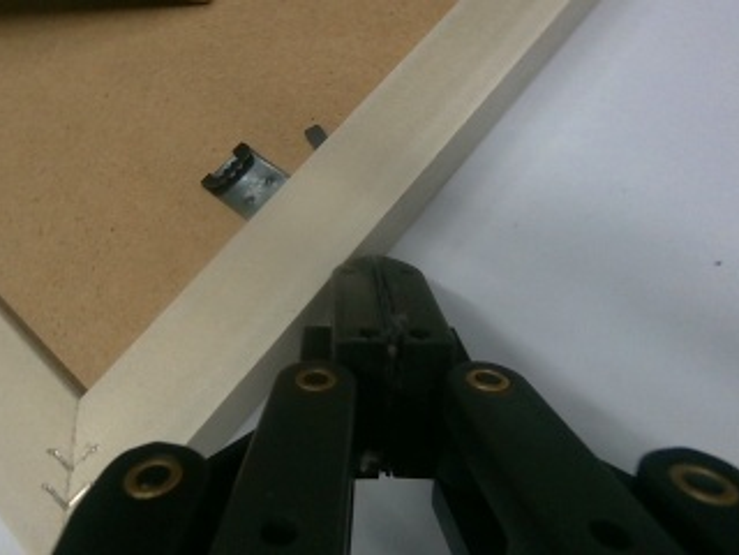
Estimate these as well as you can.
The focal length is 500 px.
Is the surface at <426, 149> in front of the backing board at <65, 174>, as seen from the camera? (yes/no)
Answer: Yes.
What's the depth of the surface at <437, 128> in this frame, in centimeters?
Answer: 11.9 cm.
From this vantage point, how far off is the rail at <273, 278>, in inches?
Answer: 4.3 in.
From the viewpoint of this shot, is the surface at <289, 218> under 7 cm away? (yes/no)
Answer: No.
